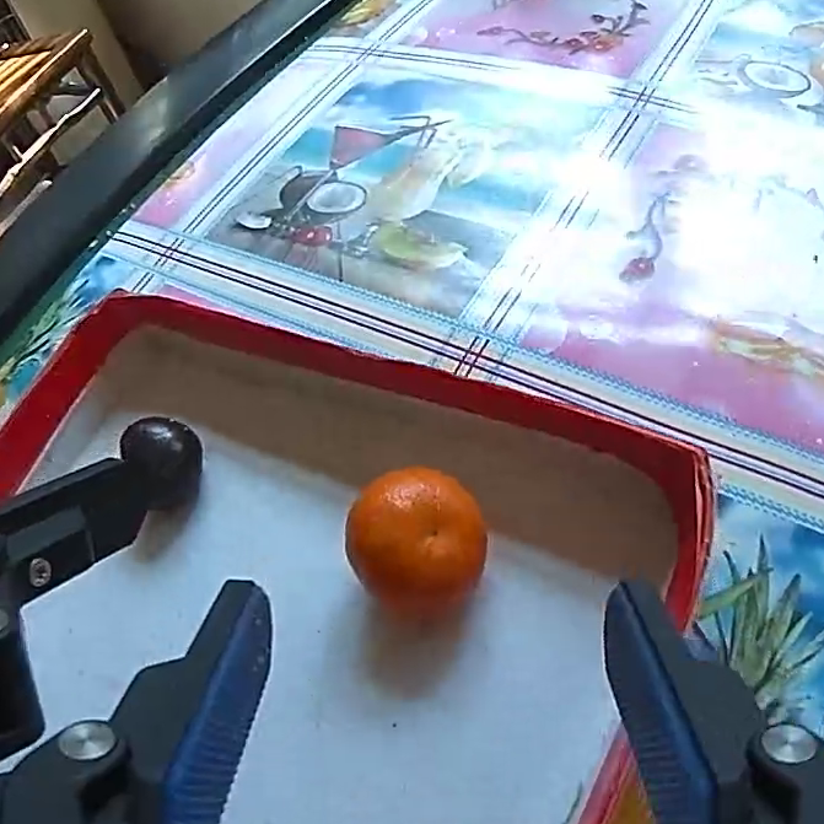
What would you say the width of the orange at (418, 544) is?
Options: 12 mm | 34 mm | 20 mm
34 mm
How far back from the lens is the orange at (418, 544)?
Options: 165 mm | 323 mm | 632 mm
165 mm
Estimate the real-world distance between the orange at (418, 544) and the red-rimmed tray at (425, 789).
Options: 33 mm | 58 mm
58 mm
